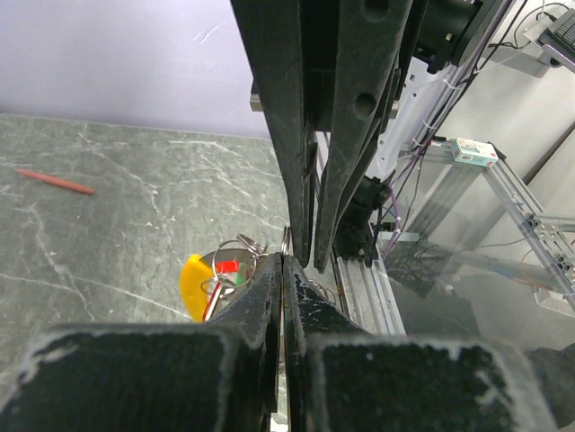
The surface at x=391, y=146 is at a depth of 53.2 cm.
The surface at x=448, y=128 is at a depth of 105.6 cm.
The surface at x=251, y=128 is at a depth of 86.4 cm.
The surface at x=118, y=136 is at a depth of 74.2 cm.
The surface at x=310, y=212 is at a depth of 16.0 cm.
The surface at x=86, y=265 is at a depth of 53.5 cm.
